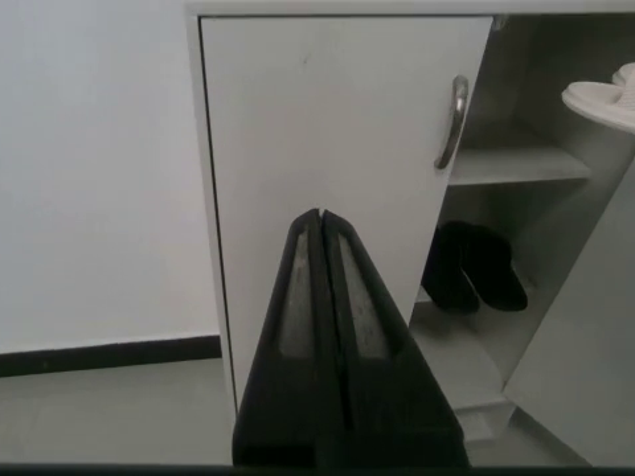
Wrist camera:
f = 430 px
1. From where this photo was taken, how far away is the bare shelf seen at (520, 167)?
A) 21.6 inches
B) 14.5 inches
A
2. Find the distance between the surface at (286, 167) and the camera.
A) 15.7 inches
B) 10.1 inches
A
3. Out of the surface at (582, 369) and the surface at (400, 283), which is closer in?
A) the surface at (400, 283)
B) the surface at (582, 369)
A
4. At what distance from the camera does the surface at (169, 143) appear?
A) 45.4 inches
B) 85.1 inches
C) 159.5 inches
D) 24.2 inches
D
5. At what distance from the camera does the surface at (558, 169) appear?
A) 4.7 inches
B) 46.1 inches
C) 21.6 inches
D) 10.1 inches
C
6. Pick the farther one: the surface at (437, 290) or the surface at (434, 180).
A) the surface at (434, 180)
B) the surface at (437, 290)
B
